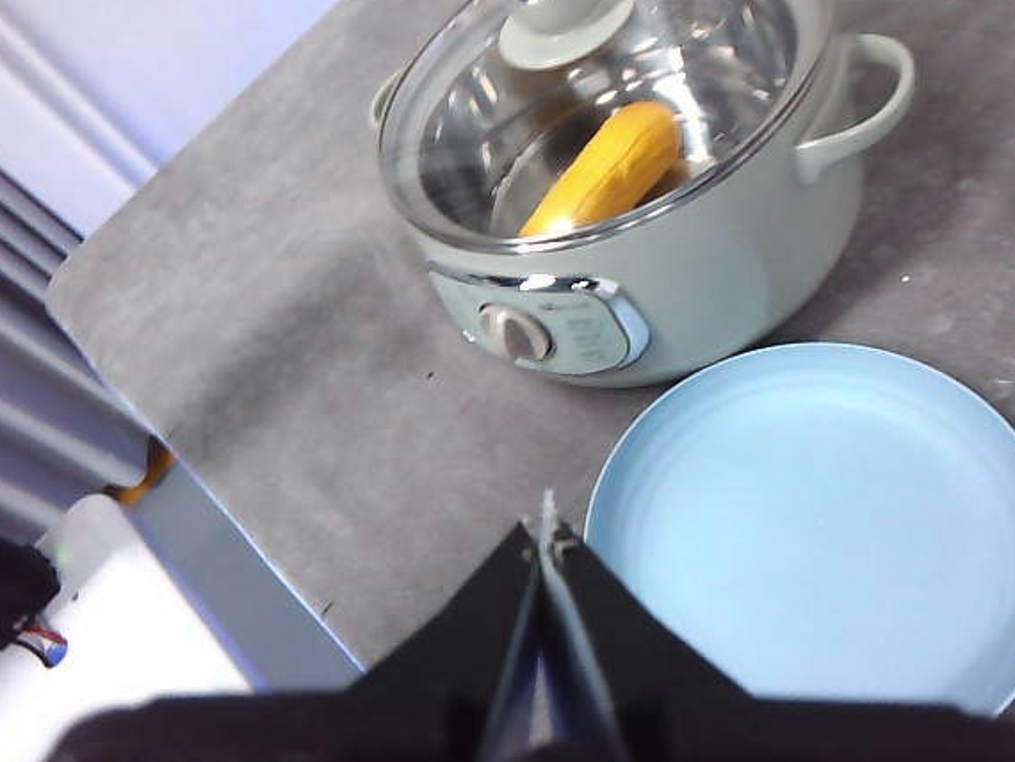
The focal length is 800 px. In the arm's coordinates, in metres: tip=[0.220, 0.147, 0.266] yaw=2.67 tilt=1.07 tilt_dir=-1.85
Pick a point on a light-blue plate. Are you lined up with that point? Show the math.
Light-blue plate: at (820, 510)
Spot straight below the gripper: below the picture
Error right in the picture ≈ 0.055 m
Error up in the picture ≈ 0.125 m
Picture right, in the arm's axes = (cos(yaw), sin(yaw)) = (cos(2.67), sin(2.67)) = (-0.891, 0.454)
Picture up, in the arm's axes = (-sin(yaw), cos(yaw)) = (-0.454, -0.891)
Move = error right × picture right + error up × picture up = 0.055 × (-0.891, 0.454) + 0.125 × (-0.454, -0.891) = (-0.106, -0.086) m
Goal = tip + move = (0.220, 0.147) + (-0.106, -0.086) = (0.114, 0.061) m
Distance to move = √((-0.106)² + (-0.086)²) = 0.136 m
Lined up (within 0.02 m)? 0.136 ≥ 0.02, so no
